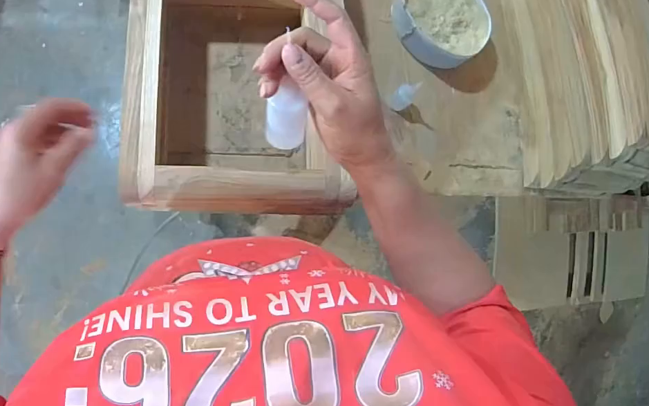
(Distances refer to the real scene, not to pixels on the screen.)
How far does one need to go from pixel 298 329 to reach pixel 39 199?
0.22 meters

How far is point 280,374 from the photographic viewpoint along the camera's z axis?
236mm

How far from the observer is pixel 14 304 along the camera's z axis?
1.13 m

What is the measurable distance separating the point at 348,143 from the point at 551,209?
54.90 inches

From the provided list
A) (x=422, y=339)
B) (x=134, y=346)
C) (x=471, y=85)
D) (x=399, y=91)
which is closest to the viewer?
(x=134, y=346)

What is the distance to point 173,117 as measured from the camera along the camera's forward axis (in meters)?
0.62

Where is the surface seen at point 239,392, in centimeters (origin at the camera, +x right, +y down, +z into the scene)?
(-4.2, 10.9, 22.5)

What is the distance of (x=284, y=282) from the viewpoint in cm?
29.8

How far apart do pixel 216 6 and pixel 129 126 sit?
0.950ft

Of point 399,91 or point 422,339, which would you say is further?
point 399,91

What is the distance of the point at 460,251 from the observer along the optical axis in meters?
0.38

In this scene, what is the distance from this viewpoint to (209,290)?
0.28 meters

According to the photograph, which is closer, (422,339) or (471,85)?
(422,339)

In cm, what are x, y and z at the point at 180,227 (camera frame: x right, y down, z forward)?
(-45.3, 7.8, 129.2)

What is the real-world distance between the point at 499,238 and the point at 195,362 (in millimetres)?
1471

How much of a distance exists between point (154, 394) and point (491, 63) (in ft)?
2.73

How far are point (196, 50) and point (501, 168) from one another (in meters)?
0.60

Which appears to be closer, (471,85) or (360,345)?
(360,345)

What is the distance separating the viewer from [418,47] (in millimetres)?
696

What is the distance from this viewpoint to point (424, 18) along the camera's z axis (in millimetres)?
711

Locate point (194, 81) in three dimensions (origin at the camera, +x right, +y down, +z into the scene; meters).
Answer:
(-0.201, -0.194, 0.635)

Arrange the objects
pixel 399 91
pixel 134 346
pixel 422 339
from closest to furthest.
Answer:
1. pixel 134 346
2. pixel 422 339
3. pixel 399 91

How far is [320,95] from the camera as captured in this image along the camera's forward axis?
30.5cm
